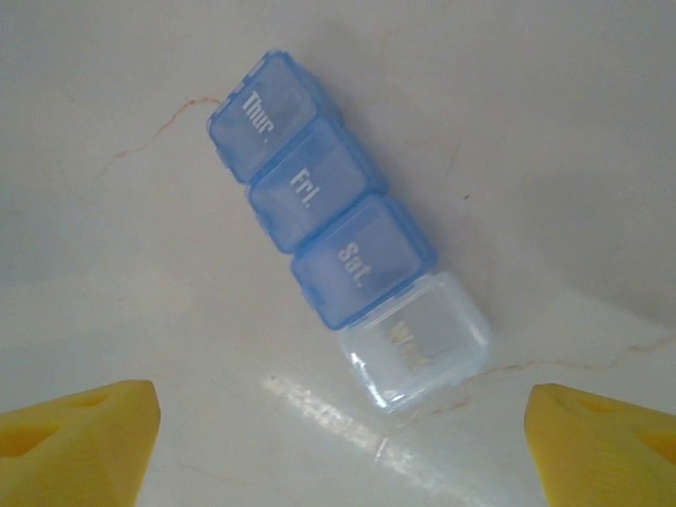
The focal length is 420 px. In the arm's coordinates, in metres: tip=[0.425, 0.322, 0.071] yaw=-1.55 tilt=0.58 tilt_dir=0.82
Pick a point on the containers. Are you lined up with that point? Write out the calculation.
Containers: at (343, 279)
Where the gripper would land: (387, 360)
Error right in the picture ≈ -0.014 m
Error up in the picture ≈ 0.023 m
Picture right, in the arm's axes = (cos(yaw), sin(yaw)) = (cos(-1.55), sin(-1.55)) = (0.021, -1.000)
Picture up, in the arm's axes = (-sin(yaw), cos(yaw)) = (1.000, 0.021)
Move = error right * picture right + error up * picture up = -0.014 * (0.021, -1.000) + 0.023 * (1.000, 0.021) = (0.023, 0.014) m
Goal = tip + move = (0.425, 0.322) + (0.023, 0.014) = (0.448, 0.336) m
Length of the move = sqrt(0.023^2 + 0.014^2) = 0.027 m
Lined up (within 0.02 m)? 0.027 >= 0.02, so no
